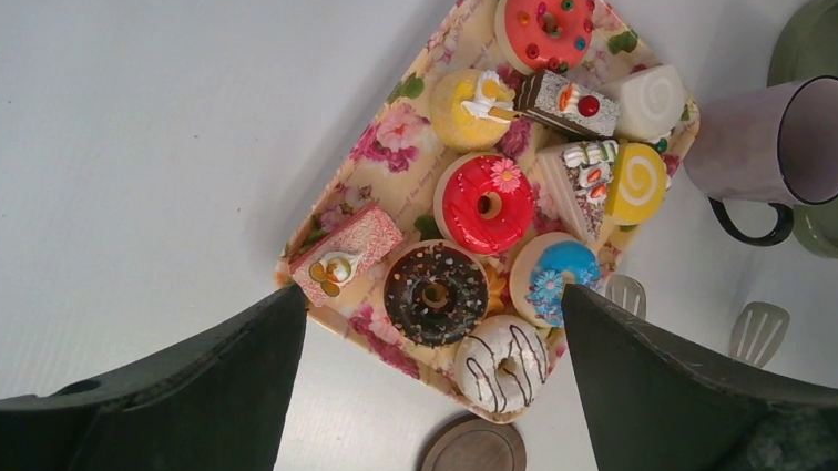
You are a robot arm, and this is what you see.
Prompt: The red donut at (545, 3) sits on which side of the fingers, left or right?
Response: right

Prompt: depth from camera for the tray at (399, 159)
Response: approx. 31.4 cm

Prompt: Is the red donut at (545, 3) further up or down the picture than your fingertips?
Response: up

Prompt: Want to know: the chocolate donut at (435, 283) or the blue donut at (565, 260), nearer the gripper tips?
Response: the chocolate donut

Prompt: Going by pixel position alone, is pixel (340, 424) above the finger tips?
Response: no

